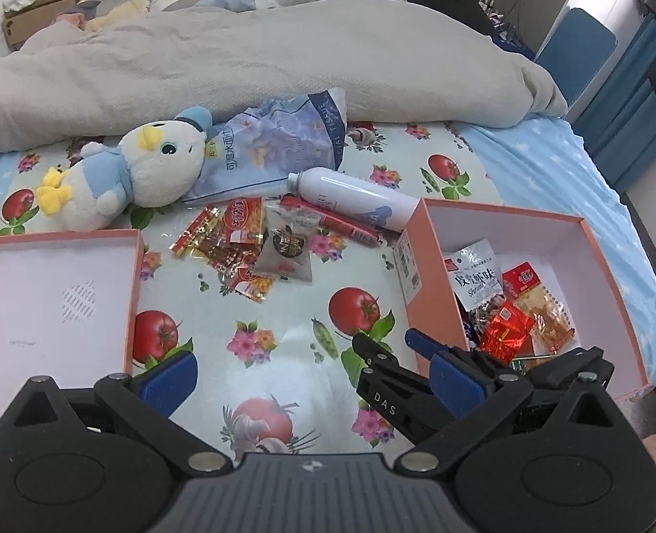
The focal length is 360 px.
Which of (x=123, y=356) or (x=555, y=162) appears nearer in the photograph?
(x=123, y=356)

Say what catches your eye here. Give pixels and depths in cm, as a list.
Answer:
- box [578,261]: 51.6 cm
- lid [26,305]: 35.6 cm

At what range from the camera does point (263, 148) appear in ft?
1.65

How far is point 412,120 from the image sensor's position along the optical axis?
68.7 centimetres

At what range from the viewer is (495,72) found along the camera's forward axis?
740 millimetres

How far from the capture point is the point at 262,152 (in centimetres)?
50.7

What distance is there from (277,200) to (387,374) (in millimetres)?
359

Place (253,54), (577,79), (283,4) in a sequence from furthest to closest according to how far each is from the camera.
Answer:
(577,79)
(283,4)
(253,54)

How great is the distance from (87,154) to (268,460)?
1.663ft

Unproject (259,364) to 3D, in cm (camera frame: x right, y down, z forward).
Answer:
(-7.8, 11.3, 40.1)

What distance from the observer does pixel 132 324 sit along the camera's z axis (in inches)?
14.69

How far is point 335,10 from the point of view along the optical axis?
0.72m

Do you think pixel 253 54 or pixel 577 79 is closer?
pixel 253 54

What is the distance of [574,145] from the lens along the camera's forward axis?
0.89m

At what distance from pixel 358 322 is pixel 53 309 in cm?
40.5

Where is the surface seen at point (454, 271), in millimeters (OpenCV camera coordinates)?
(182, 7, 498)

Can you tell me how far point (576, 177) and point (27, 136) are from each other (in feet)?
4.09

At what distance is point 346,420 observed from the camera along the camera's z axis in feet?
1.27
